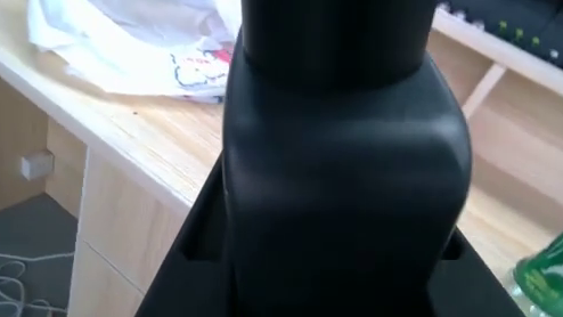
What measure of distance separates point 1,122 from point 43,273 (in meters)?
0.48

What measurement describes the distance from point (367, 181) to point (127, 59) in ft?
1.37

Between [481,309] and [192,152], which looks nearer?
[481,309]

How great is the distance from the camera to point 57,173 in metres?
1.30

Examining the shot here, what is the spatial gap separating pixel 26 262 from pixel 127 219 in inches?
42.94

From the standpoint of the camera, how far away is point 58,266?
1.19 metres

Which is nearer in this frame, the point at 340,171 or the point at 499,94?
the point at 340,171

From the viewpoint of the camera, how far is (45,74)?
38.2 cm

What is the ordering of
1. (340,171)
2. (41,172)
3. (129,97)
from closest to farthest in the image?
(340,171), (129,97), (41,172)

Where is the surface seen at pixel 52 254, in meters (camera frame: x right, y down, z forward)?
(-0.745, 0.315, 1.215)

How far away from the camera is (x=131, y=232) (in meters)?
0.35

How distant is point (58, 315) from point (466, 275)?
1.29 meters

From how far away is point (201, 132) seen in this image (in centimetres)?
40.6

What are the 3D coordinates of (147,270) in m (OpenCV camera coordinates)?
(-0.129, 0.109, 0.361)

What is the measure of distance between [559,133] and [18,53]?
0.73 meters

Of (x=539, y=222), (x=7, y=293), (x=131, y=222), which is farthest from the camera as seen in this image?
(x=7, y=293)

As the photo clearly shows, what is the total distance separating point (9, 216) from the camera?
1264 millimetres

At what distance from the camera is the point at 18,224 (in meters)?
1.25

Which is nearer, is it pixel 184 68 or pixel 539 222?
pixel 184 68

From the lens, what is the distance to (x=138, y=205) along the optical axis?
1.090 ft

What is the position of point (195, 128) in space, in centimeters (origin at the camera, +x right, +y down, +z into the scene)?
(-9.3, -3.3, 40.8)

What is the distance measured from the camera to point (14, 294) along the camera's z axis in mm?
1092

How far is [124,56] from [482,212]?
483mm
